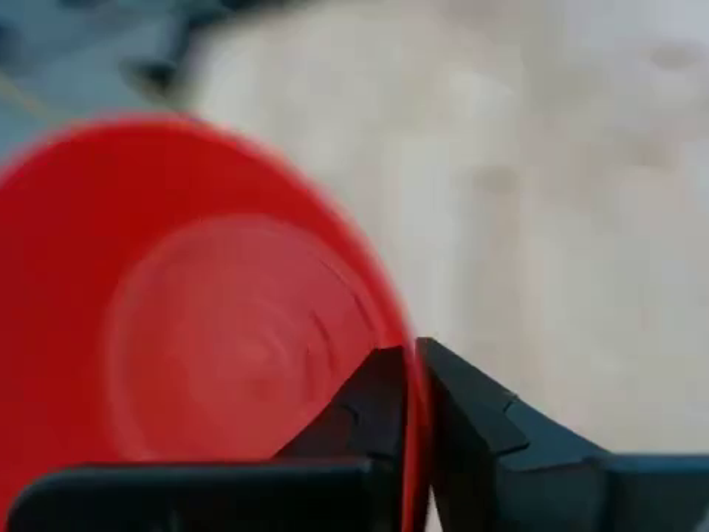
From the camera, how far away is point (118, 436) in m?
0.136

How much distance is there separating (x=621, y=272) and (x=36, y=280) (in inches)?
11.62

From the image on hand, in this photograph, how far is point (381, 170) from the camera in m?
0.392

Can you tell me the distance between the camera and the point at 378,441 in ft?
0.202

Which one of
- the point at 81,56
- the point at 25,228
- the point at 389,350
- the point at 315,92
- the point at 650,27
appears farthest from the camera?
the point at 81,56

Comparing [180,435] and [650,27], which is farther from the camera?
[650,27]

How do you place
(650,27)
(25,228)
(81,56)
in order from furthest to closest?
(81,56) → (650,27) → (25,228)

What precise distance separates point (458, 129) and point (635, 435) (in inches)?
9.69

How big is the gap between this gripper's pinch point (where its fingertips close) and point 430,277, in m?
0.231

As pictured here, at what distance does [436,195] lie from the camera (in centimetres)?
36.1

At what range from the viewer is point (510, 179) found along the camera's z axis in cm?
34.4

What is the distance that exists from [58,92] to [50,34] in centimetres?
59.8

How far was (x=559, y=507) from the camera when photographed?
0.139 ft

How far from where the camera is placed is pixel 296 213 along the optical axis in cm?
12.4

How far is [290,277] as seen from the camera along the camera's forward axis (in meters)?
0.129

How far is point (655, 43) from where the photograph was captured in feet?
1.130

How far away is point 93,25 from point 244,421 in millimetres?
3129

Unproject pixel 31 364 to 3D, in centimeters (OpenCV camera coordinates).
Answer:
(-8.7, 2.6, 12.8)

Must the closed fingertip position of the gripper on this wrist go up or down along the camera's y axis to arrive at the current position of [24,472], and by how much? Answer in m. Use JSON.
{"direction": "down", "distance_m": 0.033}

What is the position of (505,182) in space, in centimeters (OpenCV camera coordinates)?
(10.9, -6.0, 34.4)

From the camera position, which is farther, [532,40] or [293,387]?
[532,40]

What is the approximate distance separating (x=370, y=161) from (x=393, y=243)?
0.272 feet

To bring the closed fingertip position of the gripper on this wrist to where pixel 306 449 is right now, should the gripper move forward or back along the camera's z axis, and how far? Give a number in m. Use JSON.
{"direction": "back", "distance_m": 0.050}

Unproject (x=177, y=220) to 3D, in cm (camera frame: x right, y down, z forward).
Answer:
(-4.9, -1.2, 13.3)

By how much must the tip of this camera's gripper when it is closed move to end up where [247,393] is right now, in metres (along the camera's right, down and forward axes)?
(-0.041, 0.015, 0.023)

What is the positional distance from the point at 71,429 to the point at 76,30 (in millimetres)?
3215
